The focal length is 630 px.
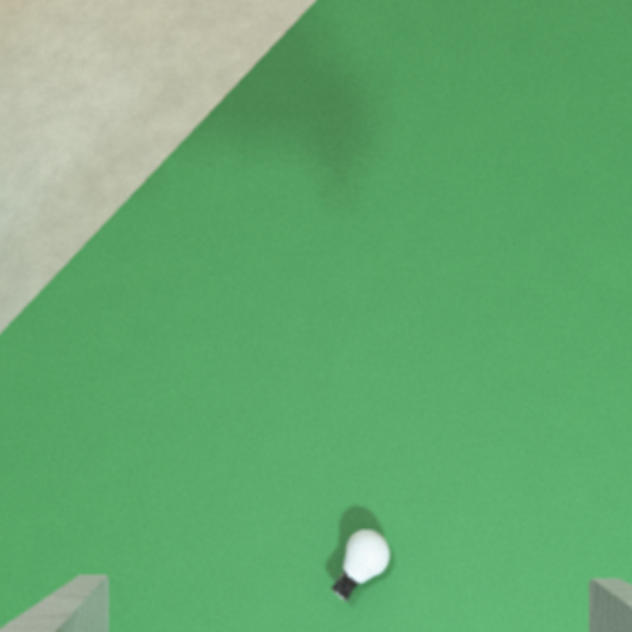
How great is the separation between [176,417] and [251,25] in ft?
5.09

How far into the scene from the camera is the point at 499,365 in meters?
0.38

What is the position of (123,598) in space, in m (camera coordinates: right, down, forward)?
(-0.112, 0.164, 0.367)

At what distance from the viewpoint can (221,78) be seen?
163.4 cm

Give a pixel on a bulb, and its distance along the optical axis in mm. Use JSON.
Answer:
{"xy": [361, 562], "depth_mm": 330}

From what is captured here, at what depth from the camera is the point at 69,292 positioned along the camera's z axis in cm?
46.5

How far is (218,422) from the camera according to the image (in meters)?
0.40

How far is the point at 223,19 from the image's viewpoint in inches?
68.03

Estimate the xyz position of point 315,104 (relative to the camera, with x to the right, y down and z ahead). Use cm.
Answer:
(-0.1, -16.7, 49.4)

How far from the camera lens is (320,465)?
0.38m

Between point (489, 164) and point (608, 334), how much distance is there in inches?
5.55

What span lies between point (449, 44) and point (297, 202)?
0.18m

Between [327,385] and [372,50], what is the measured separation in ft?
0.93

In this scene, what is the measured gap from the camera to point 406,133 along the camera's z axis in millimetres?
465

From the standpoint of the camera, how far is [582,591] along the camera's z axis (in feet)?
1.07
